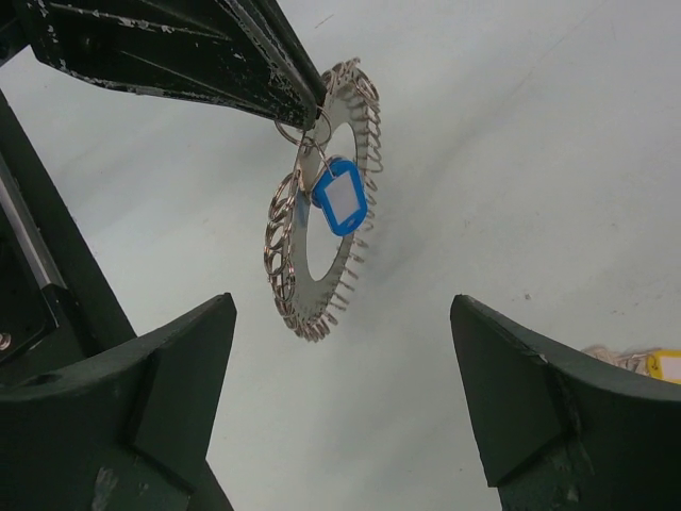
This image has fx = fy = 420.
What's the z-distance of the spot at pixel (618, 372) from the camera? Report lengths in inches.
3.2 inches.
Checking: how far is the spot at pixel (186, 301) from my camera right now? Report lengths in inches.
13.1 inches.
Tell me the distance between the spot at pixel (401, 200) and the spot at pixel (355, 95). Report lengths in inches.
5.7 inches.
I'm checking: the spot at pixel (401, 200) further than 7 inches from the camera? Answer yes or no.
Yes.
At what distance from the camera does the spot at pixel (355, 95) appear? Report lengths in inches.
8.0 inches.
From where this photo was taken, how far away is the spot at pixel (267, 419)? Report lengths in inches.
11.4 inches.
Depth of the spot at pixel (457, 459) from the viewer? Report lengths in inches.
10.4 inches.
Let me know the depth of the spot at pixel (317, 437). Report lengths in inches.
11.1 inches.
